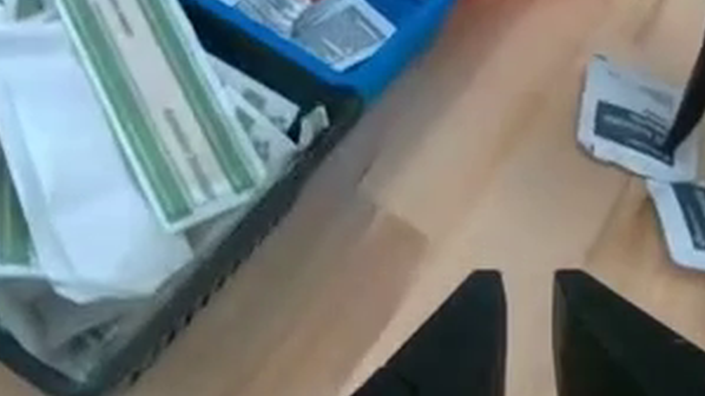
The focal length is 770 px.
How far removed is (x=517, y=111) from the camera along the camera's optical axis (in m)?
0.303

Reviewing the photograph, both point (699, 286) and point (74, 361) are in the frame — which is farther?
point (699, 286)

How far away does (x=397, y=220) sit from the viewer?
0.269 metres

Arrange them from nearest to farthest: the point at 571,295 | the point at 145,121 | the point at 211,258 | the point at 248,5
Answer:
the point at 571,295
the point at 211,258
the point at 145,121
the point at 248,5

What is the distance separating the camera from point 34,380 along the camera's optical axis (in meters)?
0.172

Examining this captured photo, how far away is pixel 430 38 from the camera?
31.7 centimetres

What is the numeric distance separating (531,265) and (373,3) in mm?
131

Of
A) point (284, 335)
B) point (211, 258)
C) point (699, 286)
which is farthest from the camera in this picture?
point (699, 286)

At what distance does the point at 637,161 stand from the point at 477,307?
22.9cm

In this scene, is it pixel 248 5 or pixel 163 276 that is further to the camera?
pixel 248 5

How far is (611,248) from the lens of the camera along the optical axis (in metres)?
0.272

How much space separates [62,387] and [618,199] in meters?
0.202

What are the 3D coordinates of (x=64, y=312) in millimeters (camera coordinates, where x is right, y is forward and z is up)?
(-72, 207, -29)

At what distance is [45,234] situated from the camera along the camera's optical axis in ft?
0.634

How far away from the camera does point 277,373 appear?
0.771 ft

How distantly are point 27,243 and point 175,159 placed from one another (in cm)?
4.6

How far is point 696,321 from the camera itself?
0.259 metres

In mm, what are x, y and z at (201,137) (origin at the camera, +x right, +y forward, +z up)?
(-42, 226, 17)

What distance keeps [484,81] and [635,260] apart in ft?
0.313

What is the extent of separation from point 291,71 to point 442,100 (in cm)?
9.0

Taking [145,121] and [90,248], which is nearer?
[90,248]

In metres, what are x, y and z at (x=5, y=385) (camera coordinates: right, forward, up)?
(-0.094, 0.226, -0.051)

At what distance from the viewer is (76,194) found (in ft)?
0.665
